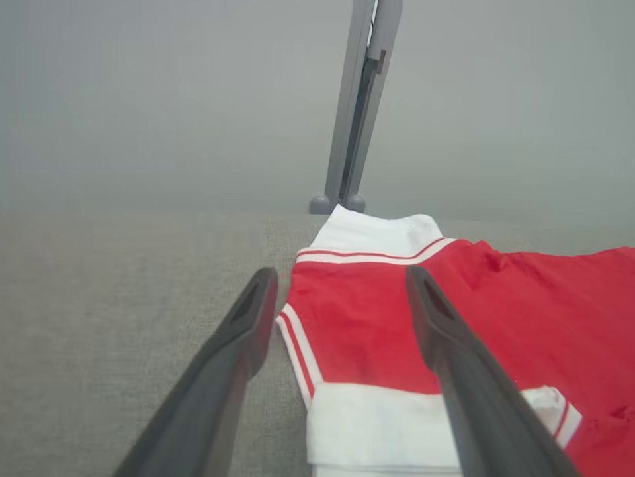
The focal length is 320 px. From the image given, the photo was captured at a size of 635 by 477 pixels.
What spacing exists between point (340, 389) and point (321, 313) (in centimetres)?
6.2

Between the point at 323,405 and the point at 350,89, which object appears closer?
the point at 323,405

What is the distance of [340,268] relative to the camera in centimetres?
26.5

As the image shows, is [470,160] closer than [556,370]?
No

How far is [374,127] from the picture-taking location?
1.939 feet

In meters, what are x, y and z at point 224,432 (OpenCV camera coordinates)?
(-0.019, 0.039, 0.066)

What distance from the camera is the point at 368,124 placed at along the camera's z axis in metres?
0.585

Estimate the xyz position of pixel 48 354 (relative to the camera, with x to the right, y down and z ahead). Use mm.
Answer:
(-154, 67, 193)

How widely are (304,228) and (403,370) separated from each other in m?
0.187

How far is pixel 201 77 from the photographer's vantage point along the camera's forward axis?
0.507 m

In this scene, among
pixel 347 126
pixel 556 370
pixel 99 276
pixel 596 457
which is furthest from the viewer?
pixel 347 126

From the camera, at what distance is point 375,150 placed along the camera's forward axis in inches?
24.33

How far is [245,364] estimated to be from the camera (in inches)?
3.10

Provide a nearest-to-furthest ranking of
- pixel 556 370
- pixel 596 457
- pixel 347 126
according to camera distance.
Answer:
pixel 596 457, pixel 556 370, pixel 347 126

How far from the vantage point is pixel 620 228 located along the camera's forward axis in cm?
46.5

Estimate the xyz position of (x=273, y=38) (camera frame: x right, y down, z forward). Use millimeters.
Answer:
(-62, -289, 485)

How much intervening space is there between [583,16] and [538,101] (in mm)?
140

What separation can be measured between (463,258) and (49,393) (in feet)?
0.974

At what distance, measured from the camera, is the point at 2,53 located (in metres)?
0.463

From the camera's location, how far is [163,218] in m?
0.326

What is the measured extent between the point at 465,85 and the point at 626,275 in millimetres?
400

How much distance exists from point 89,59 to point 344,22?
0.363m

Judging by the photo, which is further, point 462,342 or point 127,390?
point 127,390
